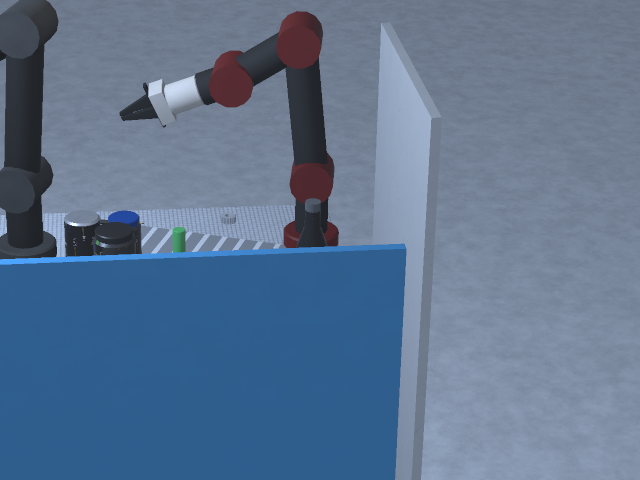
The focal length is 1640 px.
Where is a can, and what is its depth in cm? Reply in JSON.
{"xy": [80, 232], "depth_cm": 334.5}
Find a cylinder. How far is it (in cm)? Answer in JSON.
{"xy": [179, 239], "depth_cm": 345.3}
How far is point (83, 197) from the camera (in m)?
5.481
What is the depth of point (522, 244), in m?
5.228
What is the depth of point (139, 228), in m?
3.349
